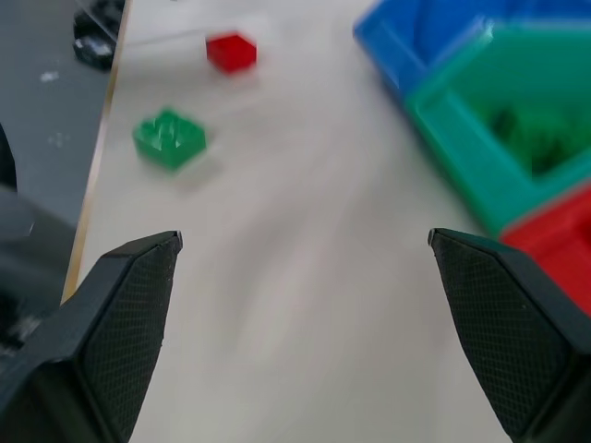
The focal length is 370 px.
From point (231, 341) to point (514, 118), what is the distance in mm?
224

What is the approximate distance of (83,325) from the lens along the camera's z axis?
58mm

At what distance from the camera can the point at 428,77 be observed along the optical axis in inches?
9.22

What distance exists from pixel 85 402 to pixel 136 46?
0.37 m

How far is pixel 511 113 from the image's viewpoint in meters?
0.24

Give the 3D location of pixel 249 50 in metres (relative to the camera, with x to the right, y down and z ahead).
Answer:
(-0.035, -0.146, 0.312)

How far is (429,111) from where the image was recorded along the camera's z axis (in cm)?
23.2

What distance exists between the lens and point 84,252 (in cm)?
18.7

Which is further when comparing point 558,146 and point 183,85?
point 183,85

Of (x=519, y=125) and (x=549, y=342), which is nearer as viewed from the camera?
(x=549, y=342)

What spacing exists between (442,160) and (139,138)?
0.596ft

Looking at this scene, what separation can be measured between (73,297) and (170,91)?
268mm

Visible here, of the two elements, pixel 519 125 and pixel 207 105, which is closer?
pixel 519 125

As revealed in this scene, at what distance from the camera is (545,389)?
60 millimetres

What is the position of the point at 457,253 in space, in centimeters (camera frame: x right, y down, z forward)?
(4.0, 0.8, 8.8)

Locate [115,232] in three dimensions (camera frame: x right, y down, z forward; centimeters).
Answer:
(-9.6, 0.7, 19.9)

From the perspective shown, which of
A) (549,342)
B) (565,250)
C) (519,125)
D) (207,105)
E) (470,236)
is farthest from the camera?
(207,105)

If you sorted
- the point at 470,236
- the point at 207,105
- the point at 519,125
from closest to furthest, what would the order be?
the point at 470,236 < the point at 519,125 < the point at 207,105

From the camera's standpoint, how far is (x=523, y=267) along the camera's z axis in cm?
7.1

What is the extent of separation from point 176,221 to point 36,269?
24.7cm

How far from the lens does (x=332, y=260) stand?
193 millimetres

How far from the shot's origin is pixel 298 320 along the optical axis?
170mm
